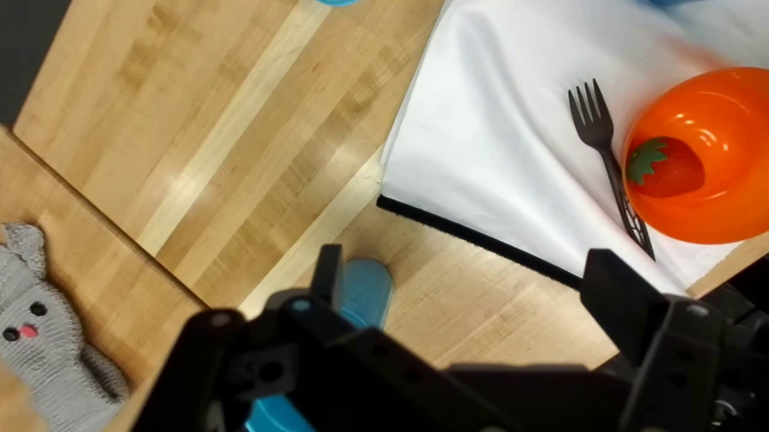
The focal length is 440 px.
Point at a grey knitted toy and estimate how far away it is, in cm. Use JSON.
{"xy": [75, 381], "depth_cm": 49.9}
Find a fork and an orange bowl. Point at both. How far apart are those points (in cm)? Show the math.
Fork: at (593, 125), depth ≈ 34.5 cm
Orange bowl: at (711, 113), depth ≈ 32.4 cm
Gap in the image plane ≈ 7.7 cm
Depth gap = 34.5 − 32.4 = 2.1 cm
Straight-line distance = √(gap in the image plane² + depth gap²) = √(7.7² + 2.1²) = 8.0 cm
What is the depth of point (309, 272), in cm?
43.8
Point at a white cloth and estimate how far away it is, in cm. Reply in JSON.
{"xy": [489, 162], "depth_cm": 36.8}
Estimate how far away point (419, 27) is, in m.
0.353
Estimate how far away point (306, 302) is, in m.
0.113
